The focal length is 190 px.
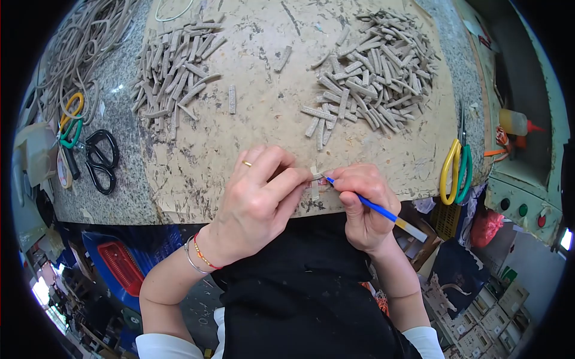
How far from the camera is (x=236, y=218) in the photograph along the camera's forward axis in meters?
0.149

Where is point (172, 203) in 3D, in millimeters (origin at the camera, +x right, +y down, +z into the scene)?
(-155, 26, 202)

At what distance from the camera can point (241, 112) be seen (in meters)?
0.183

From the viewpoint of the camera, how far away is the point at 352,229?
0.174 metres

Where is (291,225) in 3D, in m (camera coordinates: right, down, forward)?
(0.000, 0.072, 0.311)

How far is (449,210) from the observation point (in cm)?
85.0

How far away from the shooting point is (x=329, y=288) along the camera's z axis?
22.1 cm

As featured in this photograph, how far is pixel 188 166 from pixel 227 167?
0.164 ft

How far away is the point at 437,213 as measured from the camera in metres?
0.976

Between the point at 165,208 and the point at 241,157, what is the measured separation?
13.6 cm

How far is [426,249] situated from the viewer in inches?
22.75

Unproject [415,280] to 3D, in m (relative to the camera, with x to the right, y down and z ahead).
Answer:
(0.224, 0.176, 0.245)

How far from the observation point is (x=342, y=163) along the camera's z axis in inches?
8.13

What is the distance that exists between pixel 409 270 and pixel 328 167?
22.9 centimetres

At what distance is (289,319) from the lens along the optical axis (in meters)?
0.143

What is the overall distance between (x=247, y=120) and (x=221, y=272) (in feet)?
0.842
